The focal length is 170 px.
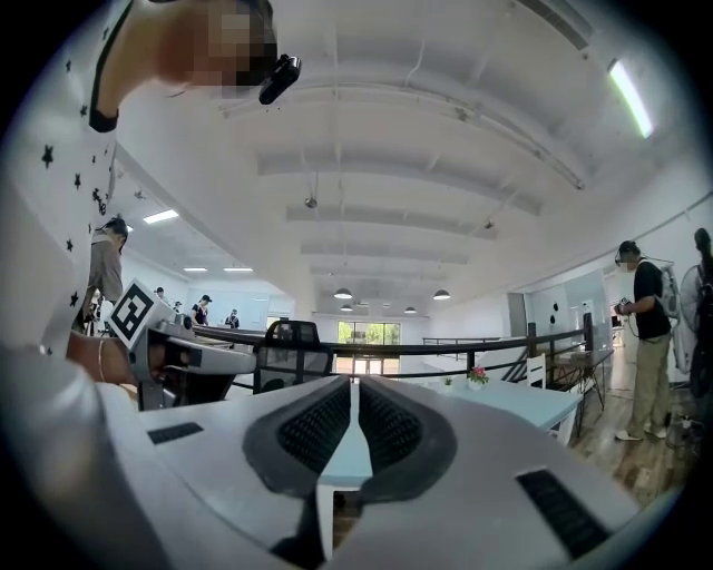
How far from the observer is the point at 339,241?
4.69 m

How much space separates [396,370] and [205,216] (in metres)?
8.32

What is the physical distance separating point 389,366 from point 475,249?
6095 mm

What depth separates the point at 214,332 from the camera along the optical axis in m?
1.15

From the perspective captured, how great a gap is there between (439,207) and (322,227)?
9.168ft

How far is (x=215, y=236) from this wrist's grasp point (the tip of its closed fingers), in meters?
2.67

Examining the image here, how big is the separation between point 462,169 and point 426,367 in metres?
6.94

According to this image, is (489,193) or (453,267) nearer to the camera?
(489,193)

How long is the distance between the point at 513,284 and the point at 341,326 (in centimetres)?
603.8

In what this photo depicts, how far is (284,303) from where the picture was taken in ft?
16.72

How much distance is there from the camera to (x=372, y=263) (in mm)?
5517

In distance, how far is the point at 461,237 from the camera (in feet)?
13.37

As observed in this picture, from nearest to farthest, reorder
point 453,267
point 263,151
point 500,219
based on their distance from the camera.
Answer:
point 263,151
point 500,219
point 453,267

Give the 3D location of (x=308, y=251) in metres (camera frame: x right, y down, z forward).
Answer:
(-1.460, -1.190, 4.891)

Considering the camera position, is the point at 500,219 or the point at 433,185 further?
the point at 500,219

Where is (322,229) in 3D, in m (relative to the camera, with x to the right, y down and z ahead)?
(-0.877, -1.563, 4.150)

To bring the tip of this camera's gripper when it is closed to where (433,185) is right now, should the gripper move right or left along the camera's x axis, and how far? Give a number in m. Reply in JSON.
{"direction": "right", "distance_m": 1.430}

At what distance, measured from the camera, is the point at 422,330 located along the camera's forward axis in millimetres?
7129

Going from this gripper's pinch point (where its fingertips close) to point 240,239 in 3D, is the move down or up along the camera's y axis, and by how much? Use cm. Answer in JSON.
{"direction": "up", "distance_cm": 87.5}

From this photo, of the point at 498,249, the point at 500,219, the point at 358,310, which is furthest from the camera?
the point at 358,310

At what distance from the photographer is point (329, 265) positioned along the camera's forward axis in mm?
5653

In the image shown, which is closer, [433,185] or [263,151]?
[263,151]

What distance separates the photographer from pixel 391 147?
79.51 inches

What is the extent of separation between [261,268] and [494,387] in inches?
149.61

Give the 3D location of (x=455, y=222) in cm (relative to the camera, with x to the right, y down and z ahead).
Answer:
(241.7, -168.3, 363.0)

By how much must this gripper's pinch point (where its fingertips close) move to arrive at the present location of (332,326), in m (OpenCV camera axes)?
(-0.985, 1.446, 6.723)

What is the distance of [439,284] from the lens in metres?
6.56
